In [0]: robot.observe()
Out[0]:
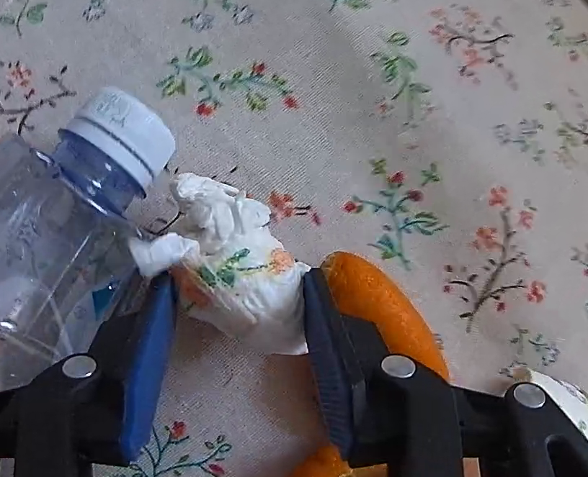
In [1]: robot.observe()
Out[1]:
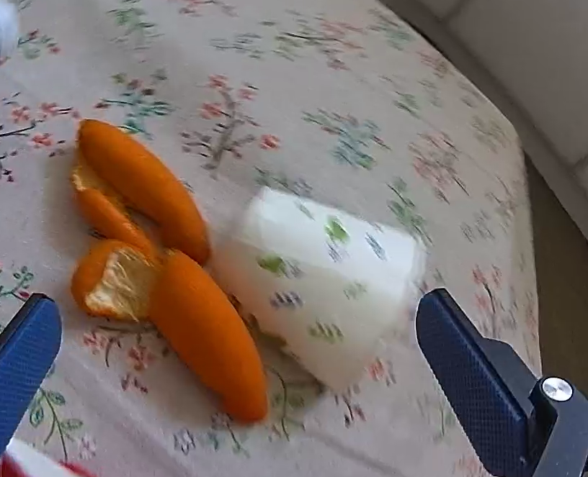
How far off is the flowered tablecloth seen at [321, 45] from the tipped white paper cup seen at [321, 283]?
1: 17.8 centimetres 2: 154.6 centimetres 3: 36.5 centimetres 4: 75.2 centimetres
1

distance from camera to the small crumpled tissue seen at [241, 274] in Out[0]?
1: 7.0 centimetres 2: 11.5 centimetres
2

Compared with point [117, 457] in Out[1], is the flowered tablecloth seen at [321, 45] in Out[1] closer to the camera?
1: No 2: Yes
1

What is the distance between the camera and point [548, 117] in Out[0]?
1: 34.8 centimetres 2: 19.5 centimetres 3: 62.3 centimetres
2

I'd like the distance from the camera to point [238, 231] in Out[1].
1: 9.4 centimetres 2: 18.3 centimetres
2

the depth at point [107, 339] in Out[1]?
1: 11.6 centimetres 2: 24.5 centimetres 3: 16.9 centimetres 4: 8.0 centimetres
3

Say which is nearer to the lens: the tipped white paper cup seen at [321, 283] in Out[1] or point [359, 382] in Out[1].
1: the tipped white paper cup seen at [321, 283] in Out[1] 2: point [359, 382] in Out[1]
1

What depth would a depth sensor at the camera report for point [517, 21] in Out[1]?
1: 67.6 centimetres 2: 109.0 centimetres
1

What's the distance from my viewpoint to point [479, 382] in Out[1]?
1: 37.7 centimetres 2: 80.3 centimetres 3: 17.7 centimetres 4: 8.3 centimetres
4

